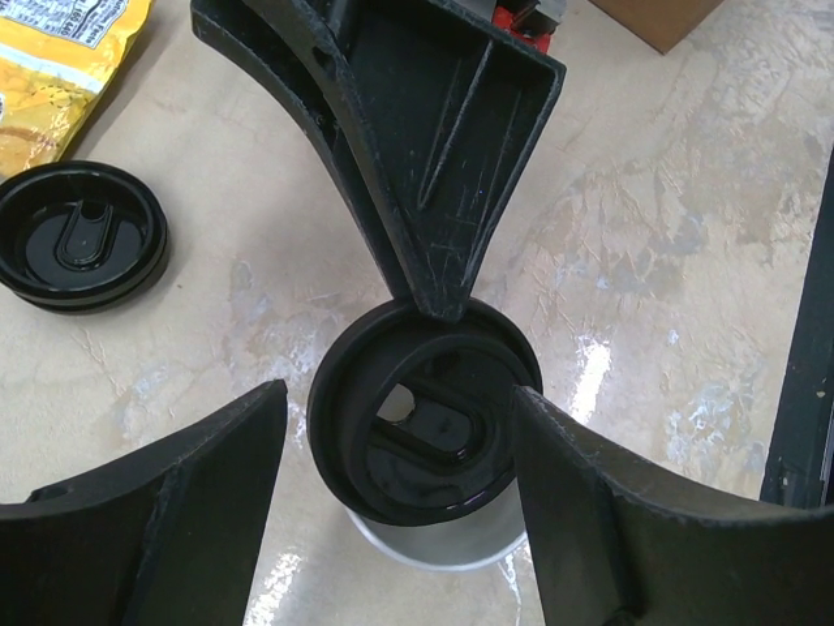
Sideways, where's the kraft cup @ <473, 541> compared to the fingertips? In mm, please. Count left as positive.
-28
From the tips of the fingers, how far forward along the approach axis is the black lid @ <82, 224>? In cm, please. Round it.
16
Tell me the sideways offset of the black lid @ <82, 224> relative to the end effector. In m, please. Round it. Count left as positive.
+0.19
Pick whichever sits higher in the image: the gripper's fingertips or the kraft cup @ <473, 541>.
the gripper's fingertips
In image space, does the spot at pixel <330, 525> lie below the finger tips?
yes
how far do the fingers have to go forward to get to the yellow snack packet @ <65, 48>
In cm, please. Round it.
27
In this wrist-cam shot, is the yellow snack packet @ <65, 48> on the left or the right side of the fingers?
left
